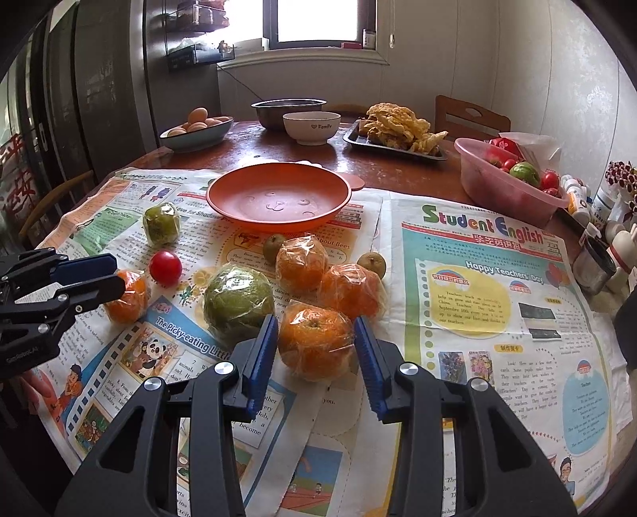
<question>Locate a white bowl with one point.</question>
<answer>(311,127)</answer>
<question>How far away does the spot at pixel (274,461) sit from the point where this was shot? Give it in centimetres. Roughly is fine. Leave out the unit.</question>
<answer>9</answer>
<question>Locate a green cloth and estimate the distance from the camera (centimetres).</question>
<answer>no green cloth visible</answer>
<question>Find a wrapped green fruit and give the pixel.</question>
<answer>(238,303)</answer>
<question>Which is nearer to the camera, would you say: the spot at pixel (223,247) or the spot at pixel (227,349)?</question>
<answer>spot at pixel (227,349)</answer>
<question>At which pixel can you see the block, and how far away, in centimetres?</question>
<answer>not found</answer>
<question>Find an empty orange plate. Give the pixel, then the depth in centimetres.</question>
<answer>(279,198), 27 cm</answer>
